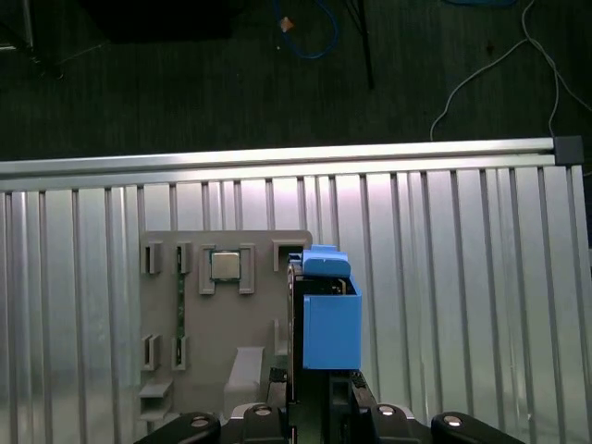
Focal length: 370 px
* **the small square silver processor chip at (x=225, y=261) - width:** 0.033m
* **depth at the small square silver processor chip at (x=225, y=261):** 0.425m
